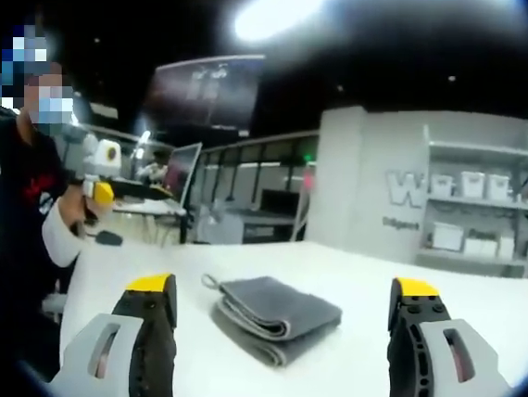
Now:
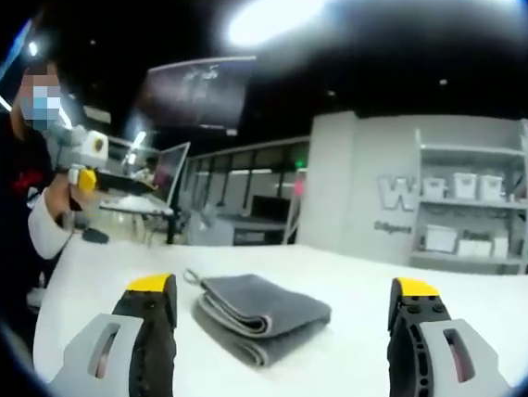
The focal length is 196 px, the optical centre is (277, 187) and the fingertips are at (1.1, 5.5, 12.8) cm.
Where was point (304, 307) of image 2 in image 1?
[317, 309]
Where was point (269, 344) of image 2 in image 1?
[287, 346]
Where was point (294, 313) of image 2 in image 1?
[308, 316]
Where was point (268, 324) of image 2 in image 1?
[287, 328]
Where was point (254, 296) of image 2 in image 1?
[270, 299]
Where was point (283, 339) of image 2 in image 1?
[300, 340]
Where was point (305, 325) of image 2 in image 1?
[319, 327]
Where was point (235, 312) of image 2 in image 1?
[255, 316]
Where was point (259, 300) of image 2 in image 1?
[275, 302]
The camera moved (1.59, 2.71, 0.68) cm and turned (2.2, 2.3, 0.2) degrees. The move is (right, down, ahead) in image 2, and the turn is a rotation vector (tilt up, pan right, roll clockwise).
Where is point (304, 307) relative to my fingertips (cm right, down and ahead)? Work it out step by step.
In image 1: (317, 309)
Lens distortion: too large to triangulate
Estimated depth ~ 26.3 cm
Right of the camera ~ 4.2 cm
Down from the camera ~ 18.7 cm
Offset = (right, down, depth) - fingertips = (4.2, 18.7, 26.3) - (1.1, 5.5, 12.8) = (3.1, 13.2, 13.5) cm
Between the fingers? no
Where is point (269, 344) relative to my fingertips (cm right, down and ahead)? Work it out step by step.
In image 1: (287, 346)
Lens distortion: too large to triangulate
Estimated depth ~ 19.5 cm
Right of the camera ~ -1.0 cm
Down from the camera ~ 20.5 cm
Offset = (right, down, depth) - fingertips = (-1.0, 20.5, 19.5) - (1.1, 5.5, 12.8) = (-2.1, 15.0, 6.7) cm
Between the fingers? no
